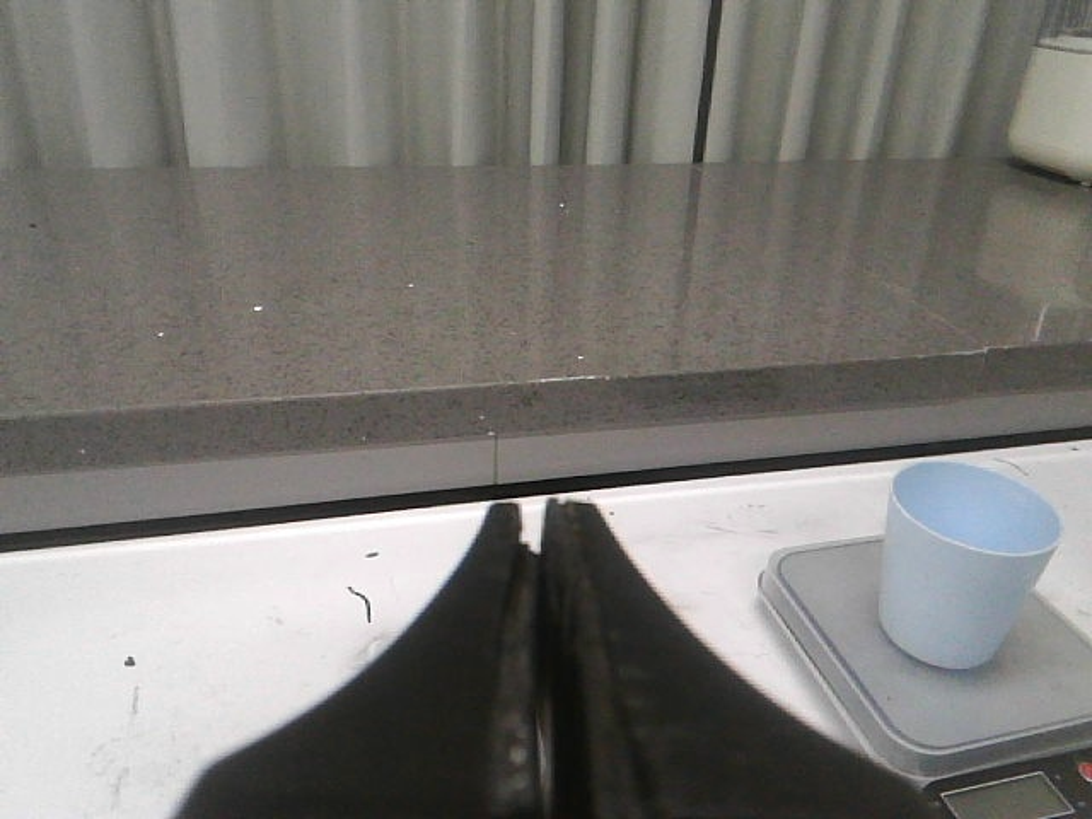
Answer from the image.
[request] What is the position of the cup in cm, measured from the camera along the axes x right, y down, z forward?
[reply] (18.8, 8.7, 37.9)
